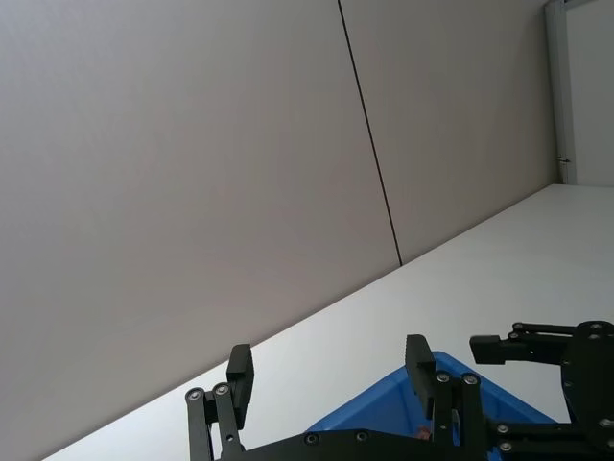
**Quick one: depth of pixel column 197, row 337 in m? Number only.**
0.511

**the depth at pixel column 583, row 181 in m? Number only.**
0.764

**Check whether pixel column 74, row 127 lies at a greater depth than pixel column 225, row 158. True or false?**
False

**What's the z-distance of pixel column 255, row 418 from the camera in m? Number only.**
0.414

**How far into the scene is pixel column 194, row 126, counting from the camera in m? Number only.**
0.472

**What distance is pixel column 19, row 361 from the camera at in m? Number only.**
0.420

**Compute the norm of the vector from pixel column 583, row 181 to pixel column 225, row 158. Report lengths in m. Number only.**
0.722

**Estimate the true distance between pixel column 255, row 418 and pixel column 197, row 337. Report lengths in m. Number only.**
0.147

